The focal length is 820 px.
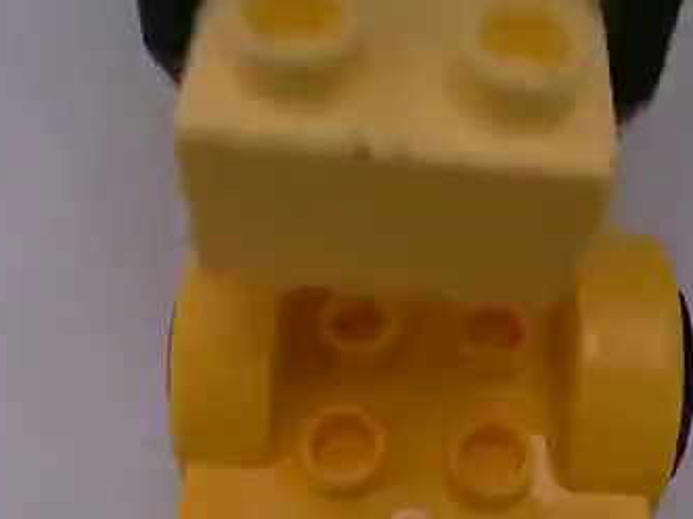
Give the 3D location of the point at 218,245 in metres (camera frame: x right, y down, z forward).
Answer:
(-0.010, -0.001, 0.065)

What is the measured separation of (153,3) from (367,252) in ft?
0.083

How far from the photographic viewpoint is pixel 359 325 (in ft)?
0.301

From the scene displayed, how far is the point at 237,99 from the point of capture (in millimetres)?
58

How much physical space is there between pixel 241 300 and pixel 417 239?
0.029 m

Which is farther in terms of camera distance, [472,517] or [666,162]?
[666,162]

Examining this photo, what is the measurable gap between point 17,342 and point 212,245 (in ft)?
0.241

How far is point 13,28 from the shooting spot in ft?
0.557

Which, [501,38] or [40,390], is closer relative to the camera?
[501,38]

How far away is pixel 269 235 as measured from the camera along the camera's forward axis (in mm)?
64

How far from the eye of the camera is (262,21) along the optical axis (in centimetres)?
6.2

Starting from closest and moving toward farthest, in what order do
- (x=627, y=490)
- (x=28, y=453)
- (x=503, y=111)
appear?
(x=503, y=111), (x=627, y=490), (x=28, y=453)

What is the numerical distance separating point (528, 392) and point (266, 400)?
2.8cm

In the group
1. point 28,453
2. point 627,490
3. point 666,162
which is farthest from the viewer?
point 666,162

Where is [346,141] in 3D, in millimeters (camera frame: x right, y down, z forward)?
(0, -8, 57)

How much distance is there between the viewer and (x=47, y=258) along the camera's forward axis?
13.5cm

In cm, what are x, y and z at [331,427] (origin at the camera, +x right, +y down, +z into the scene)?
(-0.2, 1.8, 8.7)

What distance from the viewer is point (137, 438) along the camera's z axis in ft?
0.378

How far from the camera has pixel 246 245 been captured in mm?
65

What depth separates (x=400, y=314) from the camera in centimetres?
9.2

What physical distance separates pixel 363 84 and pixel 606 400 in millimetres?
42
